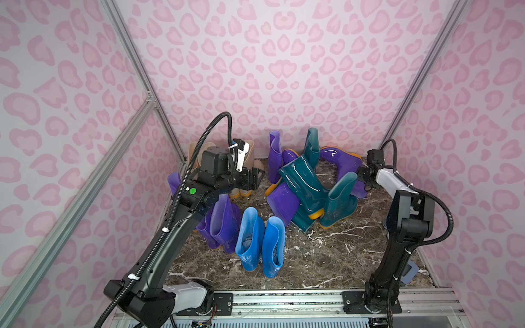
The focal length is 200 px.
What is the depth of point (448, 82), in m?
0.783
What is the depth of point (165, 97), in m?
0.972
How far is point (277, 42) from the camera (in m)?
0.822
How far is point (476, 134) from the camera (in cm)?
68.7
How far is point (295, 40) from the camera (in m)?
0.813
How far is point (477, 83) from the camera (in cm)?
67.7
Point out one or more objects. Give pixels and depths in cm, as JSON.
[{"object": "blue rain boot lying", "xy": [275, 234], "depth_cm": 66.6}, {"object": "blue rain boot upright", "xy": [248, 247], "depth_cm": 61.6}, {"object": "purple rain boot lying", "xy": [277, 158], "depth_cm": 90.7}, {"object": "aluminium base rail", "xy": [445, 302], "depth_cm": 76.6}, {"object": "aluminium corner frame post", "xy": [62, 229], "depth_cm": 52.4}, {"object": "right aluminium corner post", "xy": [446, 28], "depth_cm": 74.7}]
